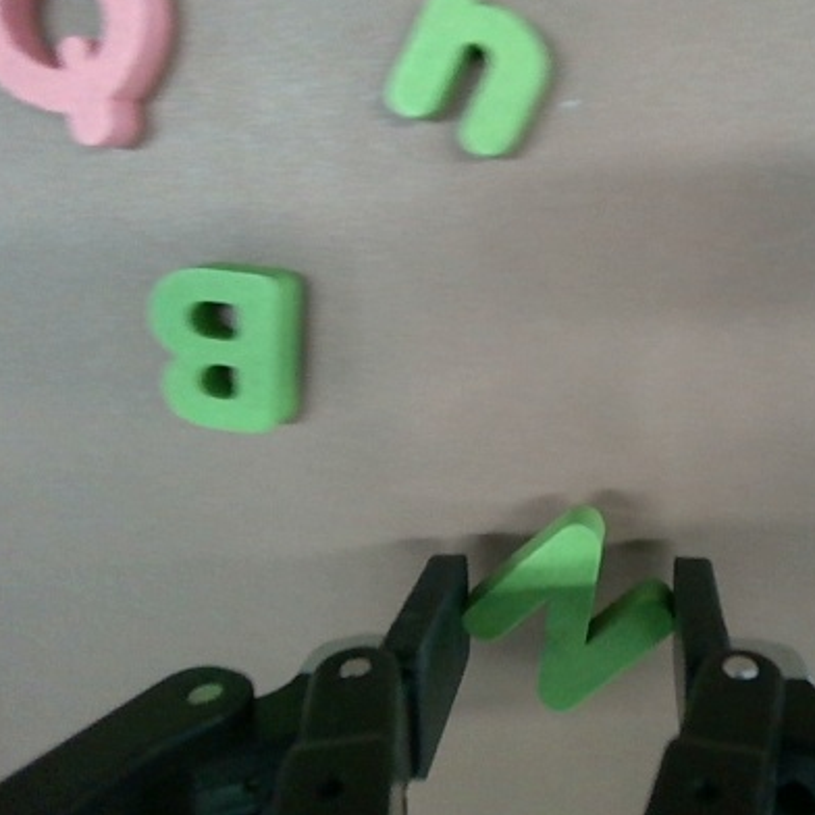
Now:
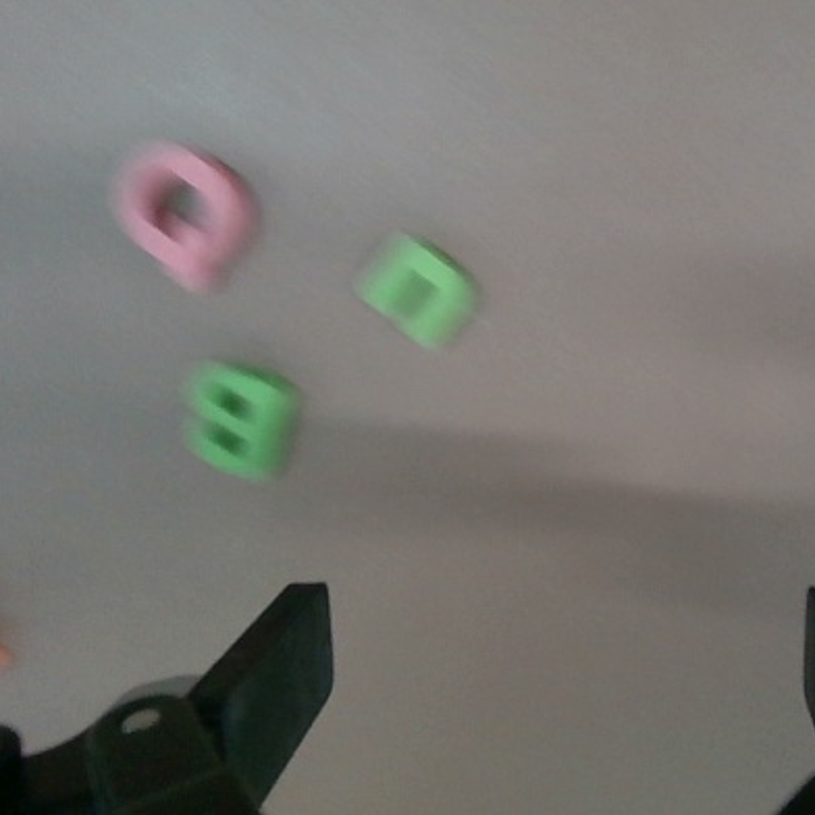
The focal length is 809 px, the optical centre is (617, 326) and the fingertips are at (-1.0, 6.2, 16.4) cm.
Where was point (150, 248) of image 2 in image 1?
[23, 88]
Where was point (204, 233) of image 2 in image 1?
[103, 49]
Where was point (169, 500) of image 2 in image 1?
[148, 493]
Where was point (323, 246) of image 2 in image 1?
[299, 34]
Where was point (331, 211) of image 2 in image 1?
out of view
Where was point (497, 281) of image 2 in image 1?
[589, 33]
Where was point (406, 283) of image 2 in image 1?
[453, 63]
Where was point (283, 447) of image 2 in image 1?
[295, 368]
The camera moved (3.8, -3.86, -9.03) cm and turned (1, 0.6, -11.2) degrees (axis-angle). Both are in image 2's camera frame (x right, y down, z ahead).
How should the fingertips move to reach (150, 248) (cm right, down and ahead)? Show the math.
In image 1: (23, 88)
Lens distortion: small
Corrected for the turn = (23, 88) rotated by (-1, -0.6, 11.2) degrees = (70, -10)
Shift in y = -10 - 248 = -258 px
Pixels from centre = -10 - 326 = -336 px
Depth = (focal length * move down - pixels from centre * move ahead) / shift = (809 * (-3.86) - (-336) * (-9.03)) / (-258) = (-3122.74 - 3034.08) / (-258) = -6156.82 / (-258) = 23.9 cm
Right of the camera ~ -14.0 cm
Down from the camera ~ -2.3 cm
From the fingertips = (right, down, depth) - fingertips = (-14.0, -2.3, 23.9) - (-1.0, 6.2, 16.4) = (-13.0, -8.5, 7.5) cm
Is that point where the fingertips would close? no
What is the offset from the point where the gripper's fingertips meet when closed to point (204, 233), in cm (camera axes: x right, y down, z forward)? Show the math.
In image 1: (103, 49)
Lens distortion: small
Corrected for the turn = (103, 49) rotated by (-1, -0.6, 11.2) degrees = (157, -32)
Shift in y = -32 - 233 = -265 px
Pixels from centre = -32 - 326 = -358 px
Depth = (focal length * move down - pixels from centre * move ahead) / shift = (809 * (-3.86) - (-358) * (-9.03)) / (-265) = (-3122.74 - 3232.74) / (-265) = -6355.48 / (-265) = 24.0 cm
Right of the camera ~ -12.4 cm
Down from the camera ~ -2.8 cm
From the fingertips = (right, down, depth) - fingertips = (-12.4, -2.8, 24.0) - (-1.0, 6.2, 16.4) = (-11.4, -9.0, 7.6) cm
Is that point where the fingertips would close? no
